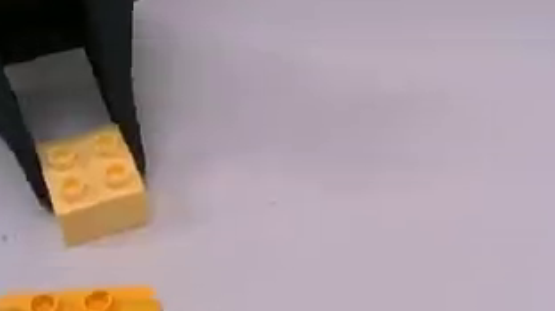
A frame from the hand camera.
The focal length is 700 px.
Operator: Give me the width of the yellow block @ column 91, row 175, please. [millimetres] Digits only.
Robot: 31
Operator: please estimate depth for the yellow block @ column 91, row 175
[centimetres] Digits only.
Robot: 25.3
